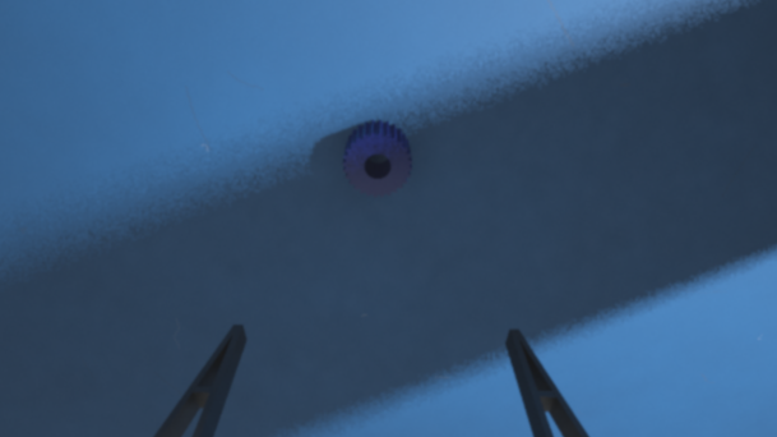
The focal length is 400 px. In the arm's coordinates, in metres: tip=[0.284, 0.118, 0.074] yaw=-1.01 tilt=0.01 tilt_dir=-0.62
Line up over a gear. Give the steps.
Gear: pixel (373, 171)
Spot straight below the gripper: (377, 231)
Offset right in the image ~ -0.001 m
Offset up in the image ~ 0.032 m
Image right, in the arm's axes = (cos(yaw), sin(yaw)) = (cos(-1.01), sin(-1.01)) = (0.532, -0.847)
Image up, in the arm's axes = (-sin(yaw), cos(yaw)) = (0.847, 0.532)
Move = offset right * image right + offset up * image up = -0.001 * (0.532, -0.847) + 0.032 * (0.847, 0.532) = (0.027, 0.018) m
Target = tip + move = (0.284, 0.118) + (0.027, 0.018) = (0.311, 0.136) m
Distance to move = sqrt(0.027**2 + 0.018**2) = 0.032 m
Already lined up (within 0.02 m)? 0.032 >= 0.02, so no
